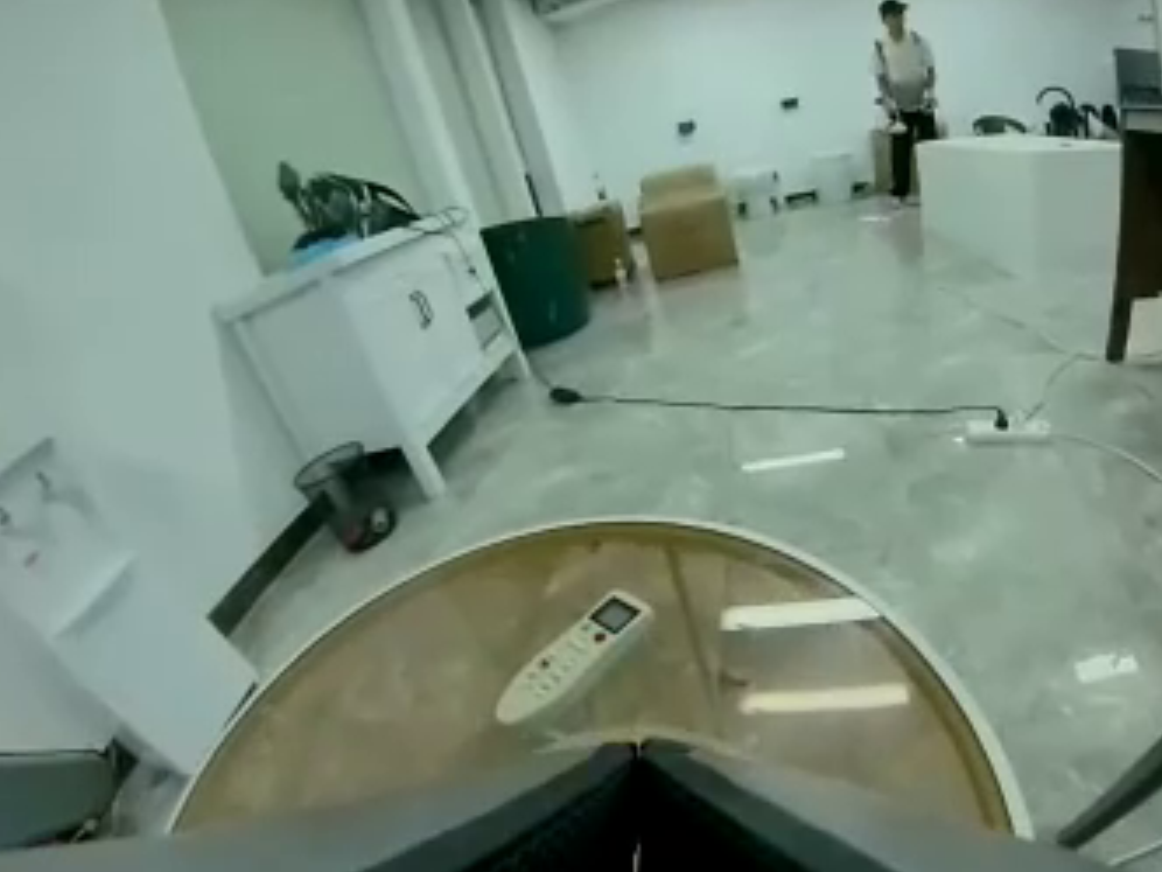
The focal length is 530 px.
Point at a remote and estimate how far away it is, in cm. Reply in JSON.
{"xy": [575, 656], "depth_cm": 35.0}
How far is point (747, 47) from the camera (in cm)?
430.0
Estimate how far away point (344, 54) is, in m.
2.04
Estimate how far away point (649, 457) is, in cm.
151.8
